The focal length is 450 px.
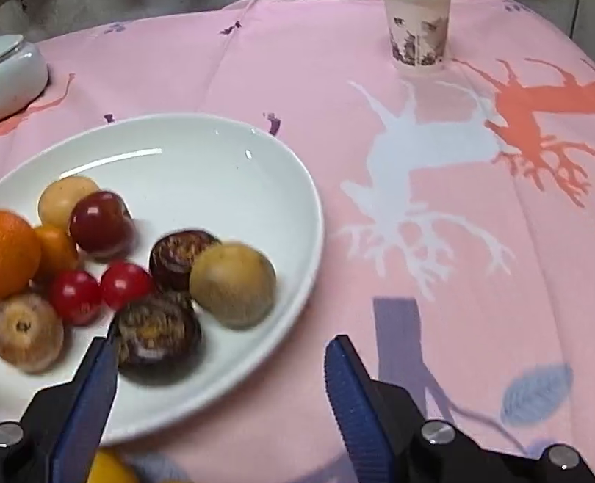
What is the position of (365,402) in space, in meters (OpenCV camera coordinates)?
(0.016, 0.035, 0.094)

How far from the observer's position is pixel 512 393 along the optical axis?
189 mm

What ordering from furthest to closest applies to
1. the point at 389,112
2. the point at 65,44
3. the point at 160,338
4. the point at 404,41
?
the point at 65,44
the point at 404,41
the point at 389,112
the point at 160,338

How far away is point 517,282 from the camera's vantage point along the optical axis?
230 millimetres

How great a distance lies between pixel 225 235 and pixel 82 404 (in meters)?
0.192

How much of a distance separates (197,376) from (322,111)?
254 millimetres

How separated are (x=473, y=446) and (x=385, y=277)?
0.566 ft

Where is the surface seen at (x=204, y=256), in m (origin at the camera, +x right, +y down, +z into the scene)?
(-0.043, 0.007, 0.209)

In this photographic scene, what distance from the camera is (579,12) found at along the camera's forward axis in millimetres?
877

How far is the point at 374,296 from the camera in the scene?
0.238 m

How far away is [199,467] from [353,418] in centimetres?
11.2

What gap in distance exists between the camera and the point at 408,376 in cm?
20.4

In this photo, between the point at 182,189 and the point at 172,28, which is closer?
the point at 182,189

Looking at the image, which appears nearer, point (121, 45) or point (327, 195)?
point (327, 195)

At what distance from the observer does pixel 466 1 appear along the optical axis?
0.543 meters

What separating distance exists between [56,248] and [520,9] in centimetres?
62.7

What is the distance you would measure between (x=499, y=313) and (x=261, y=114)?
0.257 metres

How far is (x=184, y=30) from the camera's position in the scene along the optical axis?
1.822ft

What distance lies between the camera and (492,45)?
1.464ft

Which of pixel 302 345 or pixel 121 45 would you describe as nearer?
pixel 302 345

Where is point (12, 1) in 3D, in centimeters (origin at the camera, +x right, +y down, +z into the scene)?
(-79.0, -70.0, 97.2)

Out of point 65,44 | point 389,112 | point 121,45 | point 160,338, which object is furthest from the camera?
point 65,44

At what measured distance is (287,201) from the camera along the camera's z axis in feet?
0.874
